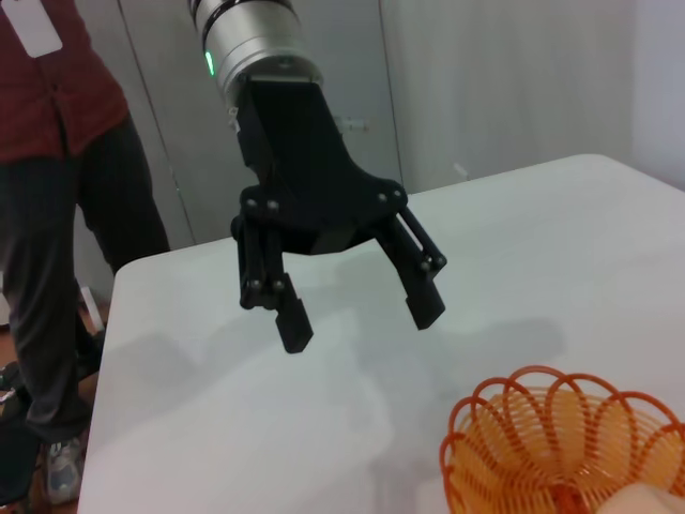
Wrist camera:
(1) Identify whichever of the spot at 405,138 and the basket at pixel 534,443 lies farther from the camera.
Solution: spot at 405,138
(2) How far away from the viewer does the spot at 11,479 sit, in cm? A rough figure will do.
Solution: 138
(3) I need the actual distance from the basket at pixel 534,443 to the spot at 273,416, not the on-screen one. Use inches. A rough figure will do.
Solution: 7
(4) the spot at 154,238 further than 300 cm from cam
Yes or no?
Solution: no
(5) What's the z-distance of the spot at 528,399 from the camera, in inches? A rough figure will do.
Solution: 15
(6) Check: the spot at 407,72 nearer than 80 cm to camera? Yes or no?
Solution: no
